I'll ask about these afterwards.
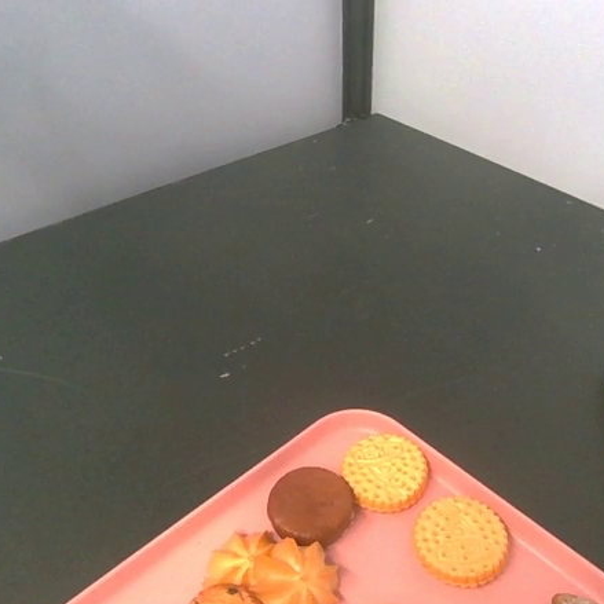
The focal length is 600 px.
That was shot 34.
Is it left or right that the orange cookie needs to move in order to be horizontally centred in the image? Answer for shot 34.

Left

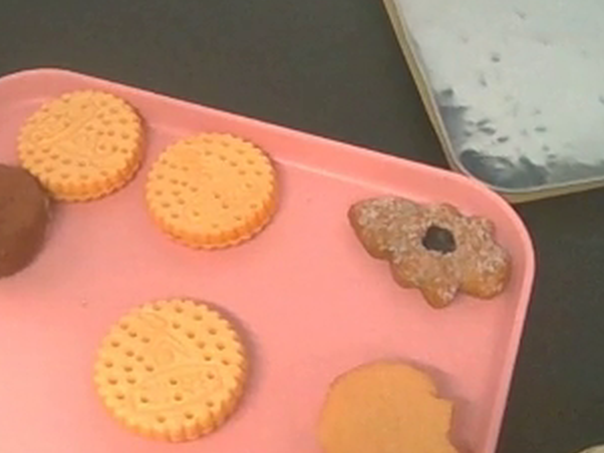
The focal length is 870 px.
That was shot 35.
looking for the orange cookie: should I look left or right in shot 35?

Left

